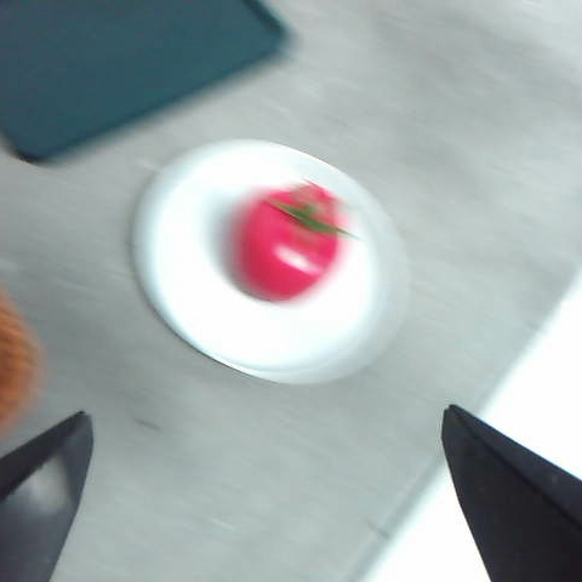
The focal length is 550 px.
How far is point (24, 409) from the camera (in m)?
0.312
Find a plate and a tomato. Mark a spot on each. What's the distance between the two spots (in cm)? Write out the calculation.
Plate: pixel (318, 336), depth ≈ 38.5 cm
Tomato: pixel (289, 229), depth ≈ 34.6 cm
Gap in the image plane ≈ 7.4 cm
Depth gap = 38.5 - 34.6 = 3.9 cm
Straight-line distance = sqrt(gap in the image plane^2 + depth gap^2) = sqrt(7.4^2 + 3.9^2) = 8.4 cm
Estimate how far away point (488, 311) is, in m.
0.446
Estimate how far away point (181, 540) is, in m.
0.310
